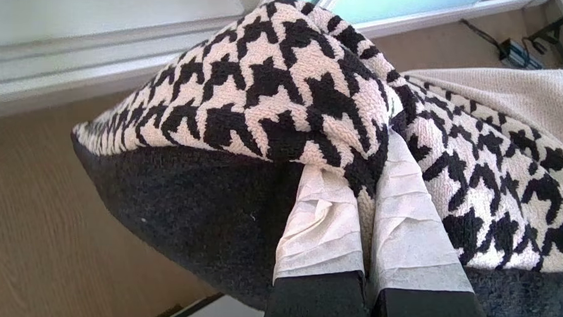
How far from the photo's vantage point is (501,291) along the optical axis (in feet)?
0.477

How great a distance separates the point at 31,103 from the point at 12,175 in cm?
13.9

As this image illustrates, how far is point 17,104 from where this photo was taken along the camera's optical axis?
0.795 meters

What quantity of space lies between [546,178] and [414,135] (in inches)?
3.23

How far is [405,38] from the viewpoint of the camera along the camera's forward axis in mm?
1319

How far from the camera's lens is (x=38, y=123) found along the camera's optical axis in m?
0.851

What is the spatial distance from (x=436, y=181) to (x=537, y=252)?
0.059 meters

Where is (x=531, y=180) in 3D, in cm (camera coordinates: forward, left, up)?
(16.8, -10.9, -1.0)

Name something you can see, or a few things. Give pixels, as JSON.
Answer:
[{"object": "cushion", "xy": [290, 78]}]

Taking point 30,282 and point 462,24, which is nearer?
point 30,282

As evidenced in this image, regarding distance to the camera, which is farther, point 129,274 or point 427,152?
point 129,274

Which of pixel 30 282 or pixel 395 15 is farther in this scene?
pixel 395 15

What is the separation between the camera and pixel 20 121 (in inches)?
32.67

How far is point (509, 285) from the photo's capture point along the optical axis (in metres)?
0.146

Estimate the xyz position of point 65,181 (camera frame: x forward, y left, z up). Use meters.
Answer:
(0.843, 0.419, -0.044)

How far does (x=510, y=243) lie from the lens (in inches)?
5.68

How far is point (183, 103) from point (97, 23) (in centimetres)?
88.8

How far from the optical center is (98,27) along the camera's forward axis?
908 millimetres
